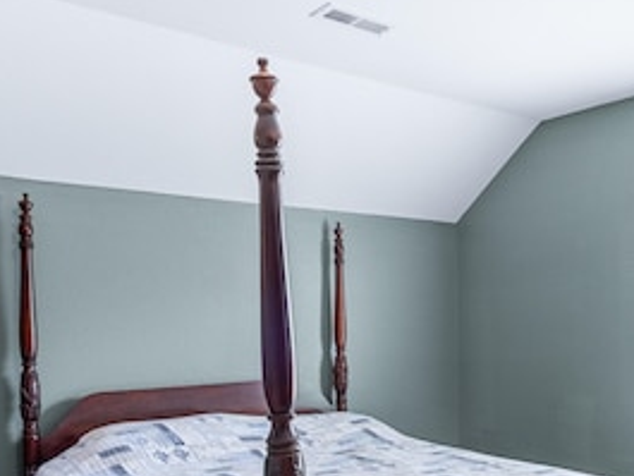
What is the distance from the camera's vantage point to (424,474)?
2.59 metres

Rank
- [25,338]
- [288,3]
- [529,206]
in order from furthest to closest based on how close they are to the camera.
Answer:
[529,206], [25,338], [288,3]

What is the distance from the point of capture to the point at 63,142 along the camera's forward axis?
3250mm

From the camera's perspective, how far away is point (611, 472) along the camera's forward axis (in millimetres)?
3325

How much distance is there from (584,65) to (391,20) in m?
0.93

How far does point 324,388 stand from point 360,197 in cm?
108

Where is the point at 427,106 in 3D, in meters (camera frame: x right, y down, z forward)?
(0.57, -0.65, 3.63)

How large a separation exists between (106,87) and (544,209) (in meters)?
2.23

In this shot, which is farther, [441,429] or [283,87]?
[441,429]

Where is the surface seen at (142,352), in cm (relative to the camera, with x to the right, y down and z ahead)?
(-78, 54, 346)

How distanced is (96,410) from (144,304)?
0.51 meters

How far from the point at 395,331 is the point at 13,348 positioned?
1954mm

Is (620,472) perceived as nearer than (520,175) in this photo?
Yes

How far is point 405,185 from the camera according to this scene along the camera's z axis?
4054 millimetres

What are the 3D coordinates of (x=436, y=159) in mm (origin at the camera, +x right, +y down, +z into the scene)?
(671, -425, 3946)

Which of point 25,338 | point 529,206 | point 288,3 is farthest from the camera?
point 529,206

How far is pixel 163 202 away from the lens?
3604 mm

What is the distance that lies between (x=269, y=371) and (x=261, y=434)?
1924 mm

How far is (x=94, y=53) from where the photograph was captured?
2940 millimetres

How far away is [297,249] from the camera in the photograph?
3959 mm

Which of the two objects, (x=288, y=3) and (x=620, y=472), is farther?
(x=620, y=472)

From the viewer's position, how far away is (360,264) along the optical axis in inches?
162

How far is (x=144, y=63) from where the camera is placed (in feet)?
9.94
